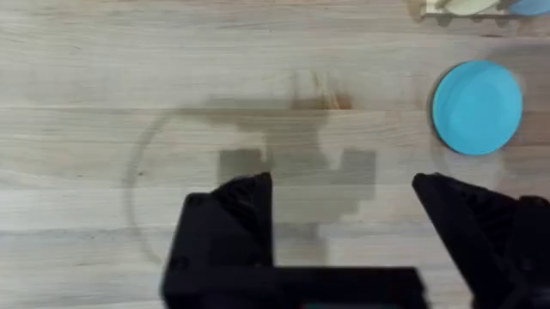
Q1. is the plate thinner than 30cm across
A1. Yes

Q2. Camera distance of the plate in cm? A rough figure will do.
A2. The plate sits about 39cm away.

